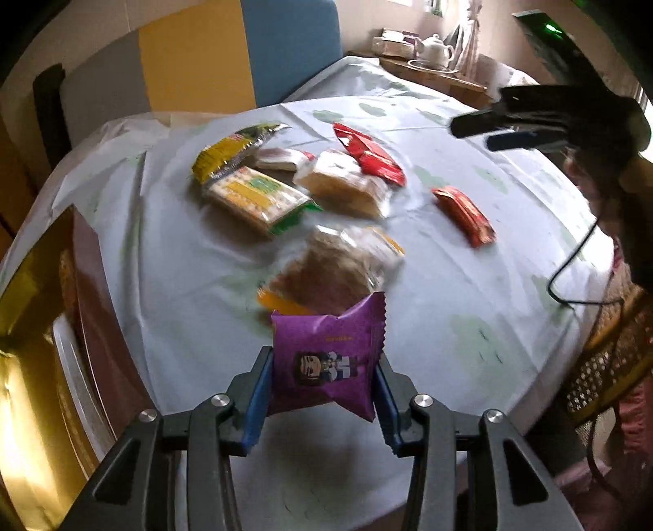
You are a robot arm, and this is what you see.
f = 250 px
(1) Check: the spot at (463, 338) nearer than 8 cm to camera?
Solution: No.
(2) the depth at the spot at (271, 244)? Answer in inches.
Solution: 7.2 in.
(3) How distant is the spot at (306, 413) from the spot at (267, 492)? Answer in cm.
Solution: 5.1 cm.
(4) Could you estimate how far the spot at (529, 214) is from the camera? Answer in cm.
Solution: 22.6 cm.
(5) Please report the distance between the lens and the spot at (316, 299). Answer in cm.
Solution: 14.6 cm.
